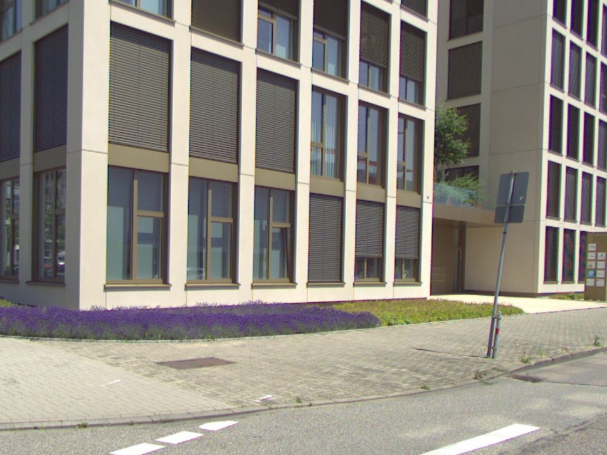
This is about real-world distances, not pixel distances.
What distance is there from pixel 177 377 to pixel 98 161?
26.9 ft

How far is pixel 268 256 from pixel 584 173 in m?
28.1

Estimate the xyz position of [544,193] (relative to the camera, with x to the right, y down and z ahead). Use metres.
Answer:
(12.69, -1.63, 37.13)

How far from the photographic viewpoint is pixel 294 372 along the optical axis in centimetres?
966

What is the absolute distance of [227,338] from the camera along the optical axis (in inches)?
501

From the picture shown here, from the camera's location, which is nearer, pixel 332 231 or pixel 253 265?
pixel 253 265

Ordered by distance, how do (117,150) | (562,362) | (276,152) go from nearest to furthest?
1. (562,362)
2. (117,150)
3. (276,152)

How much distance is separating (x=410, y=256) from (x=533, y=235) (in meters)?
13.1

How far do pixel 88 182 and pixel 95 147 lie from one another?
88cm

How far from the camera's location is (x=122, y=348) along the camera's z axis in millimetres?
10545

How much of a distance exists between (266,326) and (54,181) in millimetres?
7056

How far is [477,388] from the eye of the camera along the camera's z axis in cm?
978

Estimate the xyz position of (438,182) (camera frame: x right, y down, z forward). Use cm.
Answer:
(674, -217, 3448)

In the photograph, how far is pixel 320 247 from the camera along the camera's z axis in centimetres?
2214

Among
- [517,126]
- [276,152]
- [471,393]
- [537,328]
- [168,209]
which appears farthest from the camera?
[517,126]

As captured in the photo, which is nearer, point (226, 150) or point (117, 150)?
point (117, 150)

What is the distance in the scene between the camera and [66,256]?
1496 centimetres

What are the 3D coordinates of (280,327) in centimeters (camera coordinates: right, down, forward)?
(-52, 217, 1409)

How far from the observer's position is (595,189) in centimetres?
4356

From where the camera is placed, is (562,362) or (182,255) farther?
(182,255)

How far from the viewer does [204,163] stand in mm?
17989

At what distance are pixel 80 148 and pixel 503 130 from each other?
95.9 feet

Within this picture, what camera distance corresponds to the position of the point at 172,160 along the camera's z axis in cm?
1693
